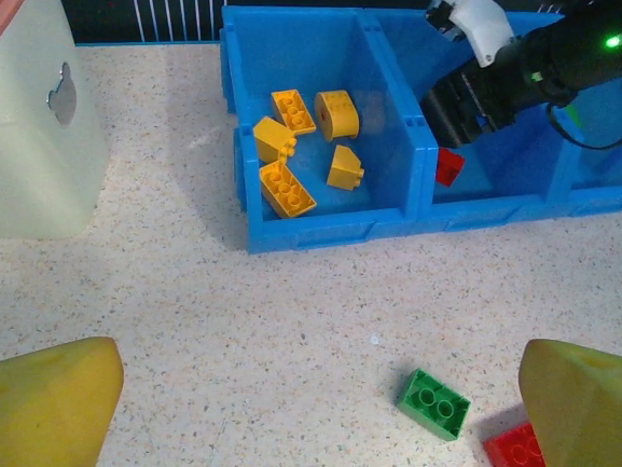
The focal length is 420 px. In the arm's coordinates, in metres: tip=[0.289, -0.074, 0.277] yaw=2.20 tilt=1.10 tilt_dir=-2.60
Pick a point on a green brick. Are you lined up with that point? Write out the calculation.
Green brick: pixel (433, 403)
Spot straight below the gripper: (258, 459)
Offset right in the image ≈ 0.133 m
Offset up in the image ≈ 0.039 m
Image right, in the arm's axes = (cos(yaw), sin(yaw)) = (cos(2.20), sin(2.20)) = (-0.589, 0.808)
Image up, in the arm's axes = (-sin(yaw), cos(yaw)) = (-0.808, -0.589)
Move = offset right * image right + offset up * image up = 0.133 * (-0.589, 0.808) + 0.039 * (-0.808, -0.589) = (-0.110, 0.084) m
New position = tip + move = (0.289, -0.074) + (-0.110, 0.084) = (0.179, 0.010) m
Length of the move = sqrt((-0.110)^2 + 0.084^2) = 0.138 m
Lined up (within 0.02 m)? 0.138 >= 0.02, so no
